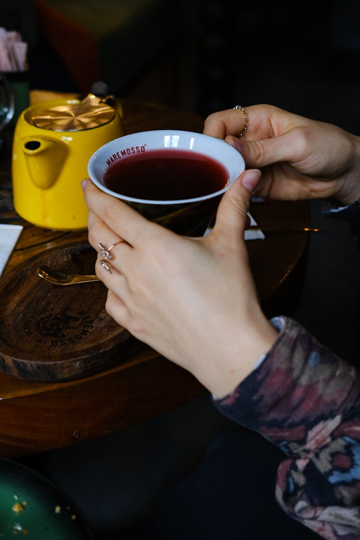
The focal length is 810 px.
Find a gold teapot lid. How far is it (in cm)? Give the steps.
Position in the image: (74, 115)
Edges: (30, 121), (114, 111)
Size in the image = √((114 − 30)² + (121 − 111)²) = 85 px
Actual size ≈ 6.9 cm
Depth = focal length × actual size ÷ size in the image = 810 × 6.9 ÷ 85 = 65.8 cm
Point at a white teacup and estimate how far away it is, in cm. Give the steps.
Position in the image: (175, 154)
Edges: (88, 165), (230, 184)
Size in the image = √((230 − 88)² + (184 − 165)²) = 143 px
Actual size ≈ 9.5 cm
Depth = focal length × actual size ÷ size in the image = 810 × 9.5 ÷ 143 = 53.8 cm
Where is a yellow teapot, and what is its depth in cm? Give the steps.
Position in the image: (58, 159)
Edges: (34, 223), (90, 94)
Size in the image = √((90 − 34)² + (223 − 94)²) = 141 px
Actual size ≈ 11.3 cm
Depth = focal length × actual size ÷ size in the image = 810 × 11.3 ÷ 141 = 64.9 cm
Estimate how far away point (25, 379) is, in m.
0.54
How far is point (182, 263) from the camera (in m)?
0.49
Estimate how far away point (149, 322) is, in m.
0.51
